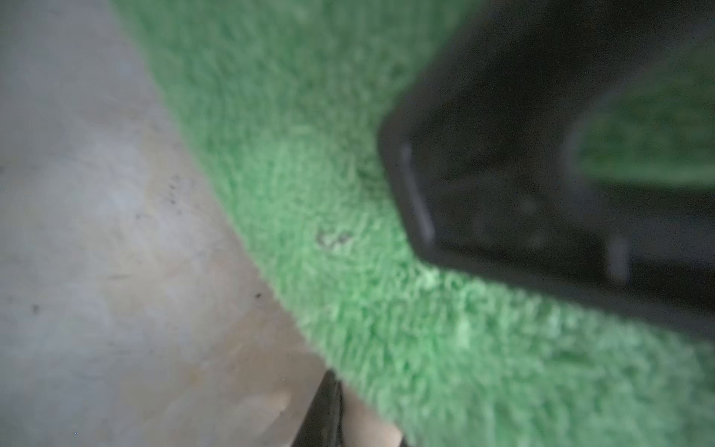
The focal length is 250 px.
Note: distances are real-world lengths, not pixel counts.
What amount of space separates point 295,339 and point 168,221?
5.1 centimetres

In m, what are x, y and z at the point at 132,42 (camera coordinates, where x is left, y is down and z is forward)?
(0.059, -0.046, 0.063)

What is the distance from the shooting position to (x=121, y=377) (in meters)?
0.066

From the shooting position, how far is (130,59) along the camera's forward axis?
0.207 ft

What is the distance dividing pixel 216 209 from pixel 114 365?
46mm

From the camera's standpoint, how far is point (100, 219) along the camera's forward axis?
0.063 metres

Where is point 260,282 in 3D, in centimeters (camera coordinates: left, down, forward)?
(3.4, 1.4, 8.1)

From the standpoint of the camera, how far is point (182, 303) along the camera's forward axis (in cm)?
7.2

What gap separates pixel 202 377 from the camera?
0.075 m

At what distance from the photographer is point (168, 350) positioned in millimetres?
71

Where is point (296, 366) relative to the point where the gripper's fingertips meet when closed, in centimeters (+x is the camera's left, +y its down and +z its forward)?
(2.5, -0.8, -0.8)

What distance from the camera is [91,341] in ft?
0.208

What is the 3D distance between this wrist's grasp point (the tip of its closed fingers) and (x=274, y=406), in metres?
0.033

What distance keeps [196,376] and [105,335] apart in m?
0.025

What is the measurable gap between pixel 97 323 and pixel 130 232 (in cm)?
2.3

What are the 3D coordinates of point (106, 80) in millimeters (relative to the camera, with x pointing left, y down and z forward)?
(64, -36, 61)

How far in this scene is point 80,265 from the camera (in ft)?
0.202

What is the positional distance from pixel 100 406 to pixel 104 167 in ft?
0.190

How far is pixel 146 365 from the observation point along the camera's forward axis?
2.71 inches

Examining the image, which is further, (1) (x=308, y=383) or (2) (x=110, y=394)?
(1) (x=308, y=383)

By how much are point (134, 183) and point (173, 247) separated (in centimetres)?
1.8
